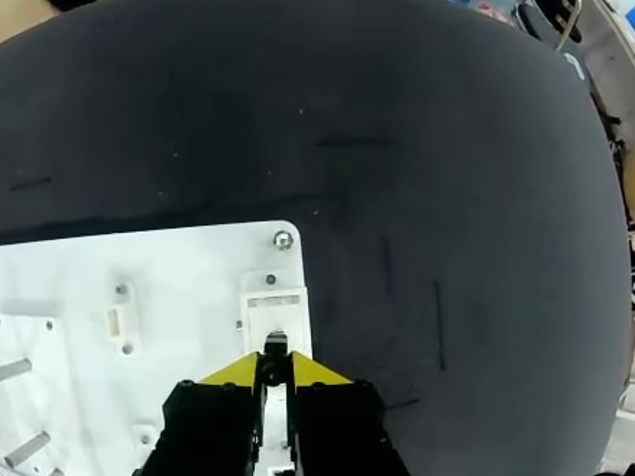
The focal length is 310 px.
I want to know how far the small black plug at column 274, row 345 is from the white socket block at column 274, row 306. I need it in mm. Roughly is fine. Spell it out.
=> twenty-two millimetres
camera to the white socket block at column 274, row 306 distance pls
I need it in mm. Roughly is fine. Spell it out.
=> one hundred twenty-six millimetres
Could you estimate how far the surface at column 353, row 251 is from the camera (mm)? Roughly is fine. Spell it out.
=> one hundred sixty-five millimetres
